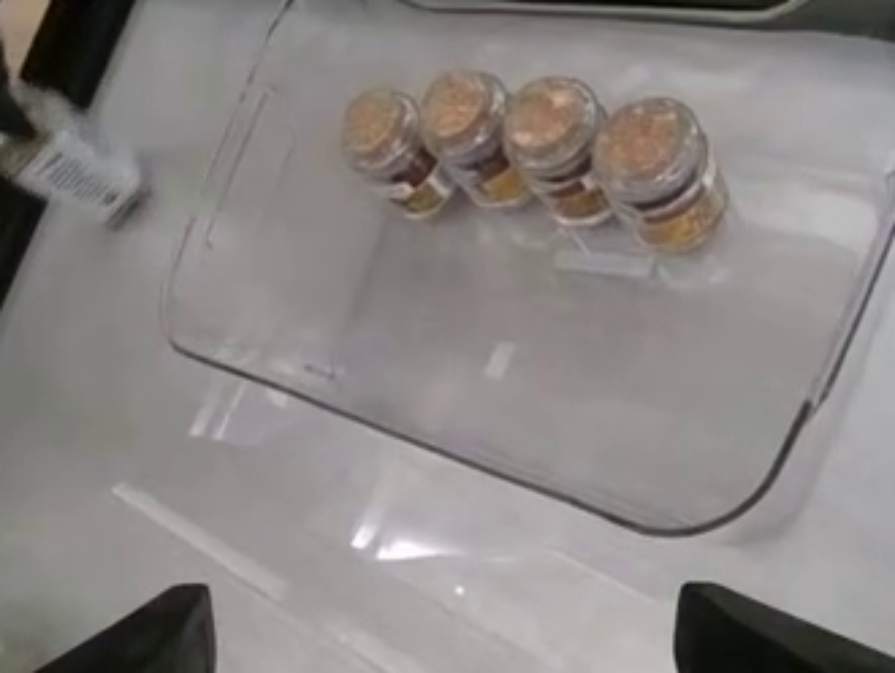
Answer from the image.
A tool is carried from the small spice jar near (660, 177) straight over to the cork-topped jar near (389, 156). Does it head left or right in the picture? left
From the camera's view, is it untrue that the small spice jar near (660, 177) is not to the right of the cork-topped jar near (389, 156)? yes
